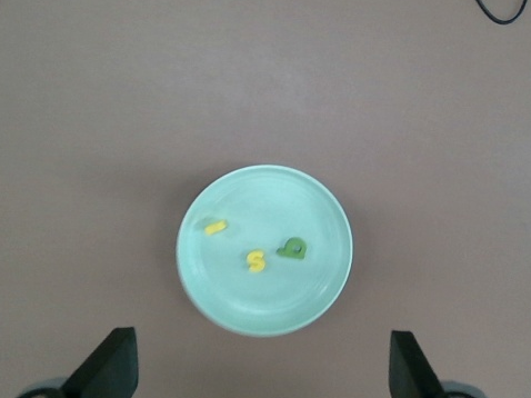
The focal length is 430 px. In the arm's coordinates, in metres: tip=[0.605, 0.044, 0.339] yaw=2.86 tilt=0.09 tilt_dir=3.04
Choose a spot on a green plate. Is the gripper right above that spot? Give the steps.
Green plate: pixel (269, 205)
Going straight down, the gripper lands at: (258, 207)
Offset right in the image ≈ 0.012 m
Offset up in the image ≈ 0.002 m
Image right, in the arm's axes = (cos(yaw), sin(yaw)) = (cos(2.86), sin(2.86)) = (-0.961, 0.278)
Image up, in the arm's axes = (-sin(yaw), cos(yaw)) = (-0.278, -0.961)
Move = offset right × image right + offset up × image up = 0.012 × (-0.961, 0.278) + 0.002 × (-0.278, -0.961) = (-0.012, 0.001) m
New position = tip + move = (0.605, 0.044) + (-0.012, 0.001) = (0.593, 0.045) m
Length of the move = √((-0.012)² + 0.001²) = 0.012 m
Lined up (within 0.02 m)? 0.012 < 0.02, so yes
